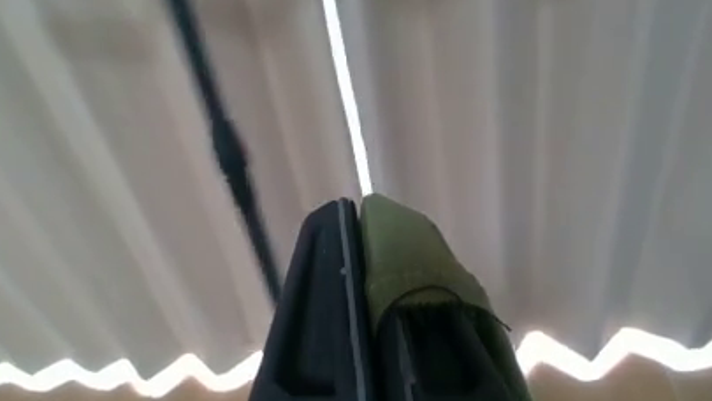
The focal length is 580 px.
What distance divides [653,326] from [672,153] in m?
0.417

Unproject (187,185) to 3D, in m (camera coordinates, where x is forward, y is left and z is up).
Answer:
(0.932, 0.282, 0.024)

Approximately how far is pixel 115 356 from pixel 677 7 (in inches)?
48.76

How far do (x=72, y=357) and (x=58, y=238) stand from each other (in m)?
0.415

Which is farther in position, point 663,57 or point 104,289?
point 104,289

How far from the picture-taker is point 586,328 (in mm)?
1102

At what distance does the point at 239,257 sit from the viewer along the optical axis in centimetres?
102.9

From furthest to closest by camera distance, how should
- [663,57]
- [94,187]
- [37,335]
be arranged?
[37,335], [94,187], [663,57]

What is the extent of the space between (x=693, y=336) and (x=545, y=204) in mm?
472

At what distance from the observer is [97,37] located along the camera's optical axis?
759 mm

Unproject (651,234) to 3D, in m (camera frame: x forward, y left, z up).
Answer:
(0.972, -0.484, -0.059)

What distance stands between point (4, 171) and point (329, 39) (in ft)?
2.002

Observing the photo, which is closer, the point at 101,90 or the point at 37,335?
the point at 101,90

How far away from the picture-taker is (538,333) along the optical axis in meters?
1.154

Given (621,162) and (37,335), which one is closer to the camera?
(621,162)

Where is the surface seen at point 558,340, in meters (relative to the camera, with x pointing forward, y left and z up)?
(1.150, -0.401, -0.281)

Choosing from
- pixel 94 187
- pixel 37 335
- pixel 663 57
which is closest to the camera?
pixel 663 57

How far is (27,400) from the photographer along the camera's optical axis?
130.6 cm

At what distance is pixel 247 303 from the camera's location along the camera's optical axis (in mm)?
1122

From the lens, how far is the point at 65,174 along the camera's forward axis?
0.940 meters

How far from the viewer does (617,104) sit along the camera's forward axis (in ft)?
2.666

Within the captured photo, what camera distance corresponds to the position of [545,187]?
91.3 centimetres

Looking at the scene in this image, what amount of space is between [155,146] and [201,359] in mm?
572
